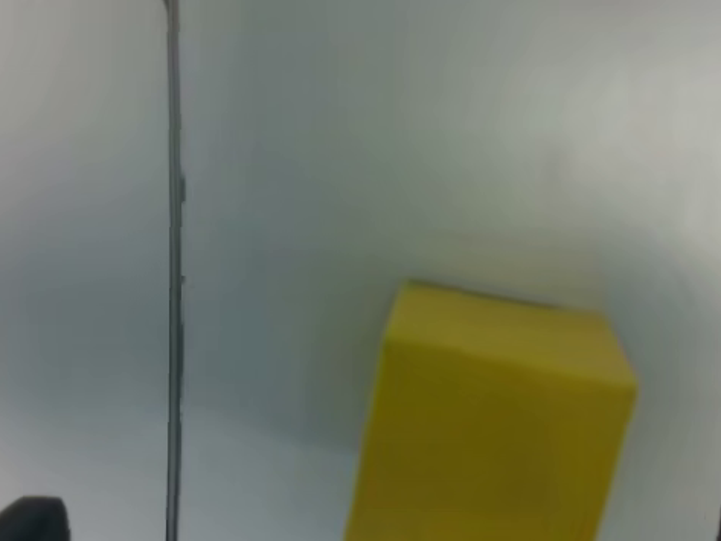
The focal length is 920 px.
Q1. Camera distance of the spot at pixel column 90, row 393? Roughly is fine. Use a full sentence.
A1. From the lens, the spot at pixel column 90, row 393 is about 0.20 metres away.

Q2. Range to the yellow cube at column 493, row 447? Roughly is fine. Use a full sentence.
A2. Measured from the camera, the yellow cube at column 493, row 447 is 0.15 metres away.

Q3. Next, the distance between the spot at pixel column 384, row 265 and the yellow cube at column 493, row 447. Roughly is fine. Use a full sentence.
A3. The vector from the spot at pixel column 384, row 265 to the yellow cube at column 493, row 447 has a length of 0.05 metres.

